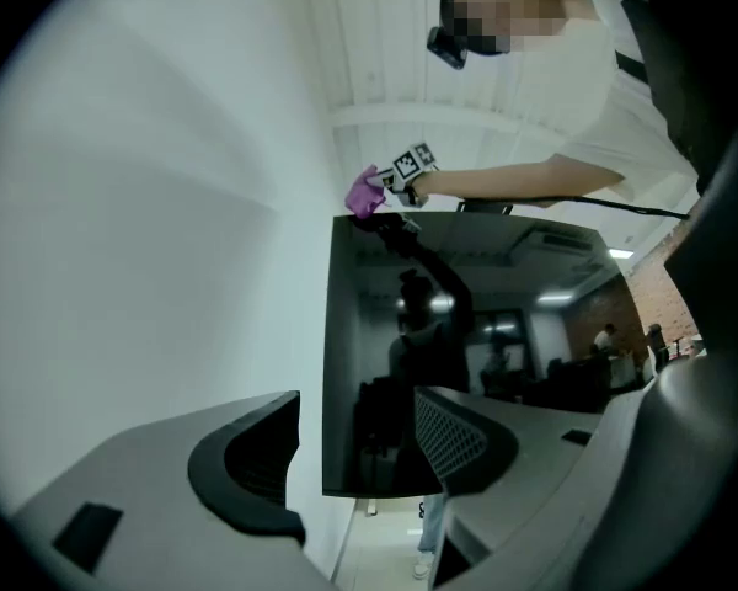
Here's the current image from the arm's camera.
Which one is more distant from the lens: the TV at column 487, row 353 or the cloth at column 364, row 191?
cloth
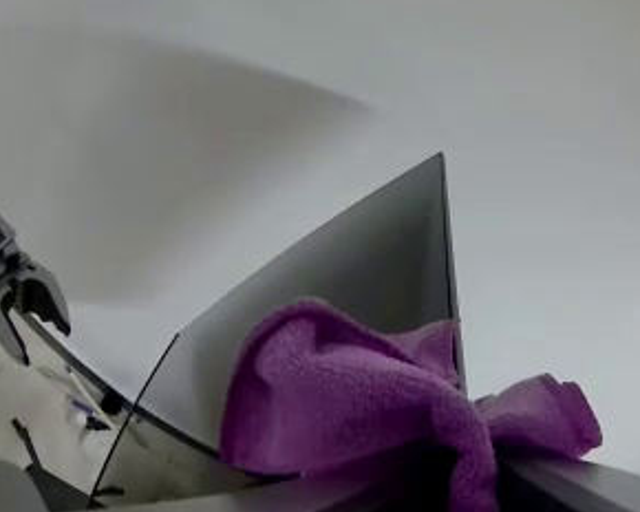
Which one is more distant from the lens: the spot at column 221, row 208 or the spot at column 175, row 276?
spot at column 175, row 276
